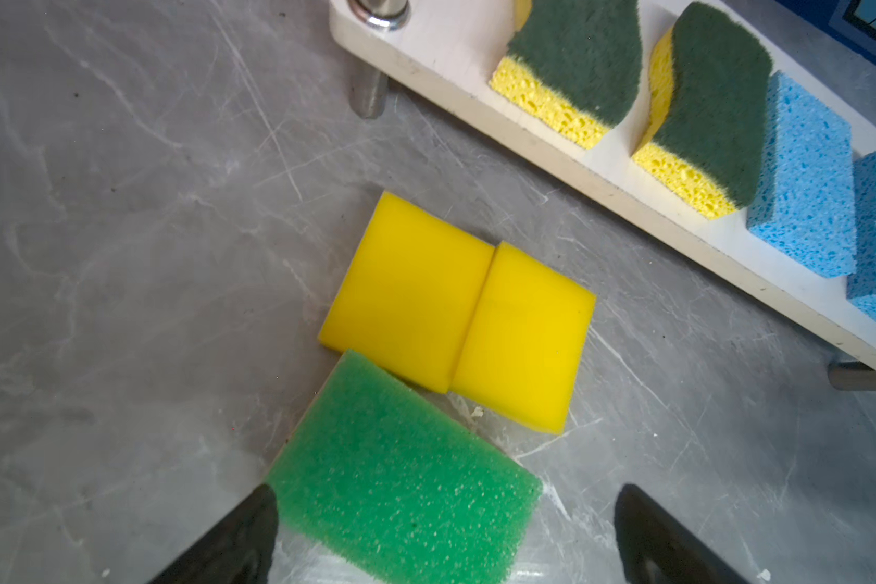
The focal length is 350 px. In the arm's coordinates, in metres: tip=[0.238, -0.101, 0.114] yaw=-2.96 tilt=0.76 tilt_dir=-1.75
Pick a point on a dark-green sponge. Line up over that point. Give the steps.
Dark-green sponge: pixel (385, 480)
Spot straight below the gripper: (397, 465)
Gap right in the picture ~ -0.005 m
Gap up in the picture ~ -0.005 m
Picture right, in the arm's axes = (cos(yaw), sin(yaw)) = (cos(-2.96), sin(-2.96)) = (-0.984, -0.181)
Picture up, in the arm's axes = (-sin(yaw), cos(yaw)) = (0.181, -0.984)
Move = gap right * picture right + gap up * picture up = -0.005 * (-0.984, -0.181) + (-0.005) * (0.181, -0.984) = (0.004, 0.006) m
Goal = tip + move = (0.238, -0.101) + (0.004, 0.006) = (0.242, -0.095) m
Distance to move = sqrt(0.004**2 + 0.006**2) = 0.007 m
Lined up before the move (within 0.02 m)? 0.007 < 0.02, so yes
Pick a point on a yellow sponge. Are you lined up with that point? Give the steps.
Yellow sponge: pixel (517, 368)
Spot straight below the gripper: (397, 465)
Gap right in the picture ~ 0.068 m
Gap up in the picture ~ 0.042 m
Picture right, in the arm's axes = (cos(yaw), sin(yaw)) = (cos(-2.96), sin(-2.96)) = (-0.984, -0.181)
Picture up, in the arm's axes = (-sin(yaw), cos(yaw)) = (0.181, -0.984)
Move = gap right * picture right + gap up * picture up = 0.068 * (-0.984, -0.181) + 0.042 * (0.181, -0.984) = (-0.059, -0.054) m
Goal = tip + move = (0.238, -0.101) + (-0.059, -0.054) = (0.179, -0.155) m
Distance to move = sqrt((-0.059)**2 + (-0.054)**2) = 0.080 m
Lined up (within 0.02 m)? 0.080 >= 0.02, so no
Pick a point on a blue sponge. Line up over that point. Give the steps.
Blue sponge: pixel (799, 218)
Spot straight below the gripper: (397, 465)
Gap right in the picture ~ 0.238 m
Gap up in the picture ~ 0.127 m
Picture right, in the arm's axes = (cos(yaw), sin(yaw)) = (cos(-2.96), sin(-2.96)) = (-0.984, -0.181)
Picture up, in the arm's axes = (-sin(yaw), cos(yaw)) = (0.181, -0.984)
Move = gap right * picture right + gap up * picture up = 0.238 * (-0.984, -0.181) + 0.127 * (0.181, -0.984) = (-0.211, -0.168) m
Goal = tip + move = (0.238, -0.101) + (-0.211, -0.168) = (0.027, -0.269) m
Distance to move = sqrt((-0.211)**2 + (-0.168)**2) = 0.270 m
Lined up before the move (within 0.02 m)? 0.270 >= 0.02, so no
